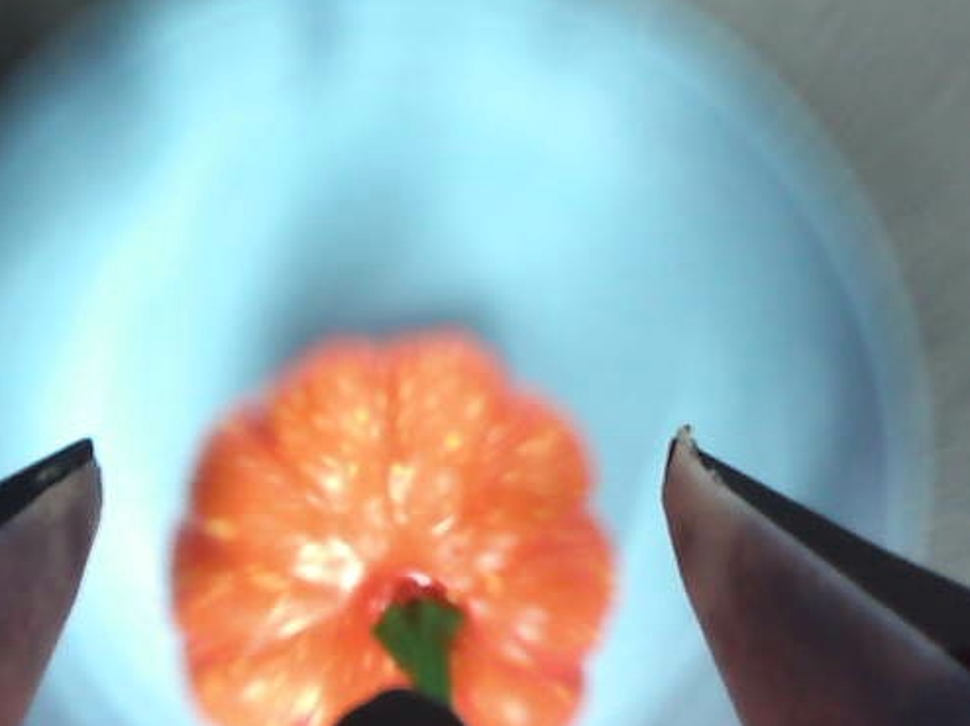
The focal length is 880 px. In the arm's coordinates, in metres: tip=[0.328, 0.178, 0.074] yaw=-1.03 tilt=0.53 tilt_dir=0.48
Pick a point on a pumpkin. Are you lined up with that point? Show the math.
Pumpkin: at (399, 560)
Spot straight below the gripper: (383, 461)
Gap right in the picture ≈ 0.003 m
Gap up in the picture ≈ -0.016 m
Picture right, in the arm's axes = (cos(yaw), sin(yaw)) = (cos(-1.03), sin(-1.03)) = (0.515, -0.857)
Picture up, in the arm's axes = (-sin(yaw), cos(yaw)) = (0.857, 0.515)
Move = gap right × picture right + gap up × picture up = 0.003 × (0.515, -0.857) + (-0.016) × (0.857, 0.515) = (-0.012, -0.011) m
New position = tip + move = (0.328, 0.178) + (-0.012, -0.011) = (0.316, 0.167) m
Distance to move = √((-0.012)² + (-0.011)²) = 0.016 m
Lined up (within 0.02 m)? 0.016 < 0.02, so yes
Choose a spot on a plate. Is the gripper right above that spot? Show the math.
Plate: at (389, 157)
Spot straight below the gripper: (383, 461)
Gap right in the picture ≈ 0.002 m
Gap up in the picture ≈ 0.064 m
Picture right, in the arm's axes = (cos(yaw), sin(yaw)) = (cos(-1.03), sin(-1.03)) = (0.515, -0.857)
Picture up, in the arm's axes = (-sin(yaw), cos(yaw)) = (0.857, 0.515)
Move = gap right × picture right + gap up × picture up = 0.002 × (0.515, -0.857) + 0.064 × (0.857, 0.515) = (0.056, 0.031) m
New position = tip + move = (0.328, 0.178) + (0.056, 0.031) = (0.384, 0.209) m
Distance to move = √(0.056² + 0.031²) = 0.064 m
Lined up (within 0.02 m)? 0.064 ≥ 0.02, so no
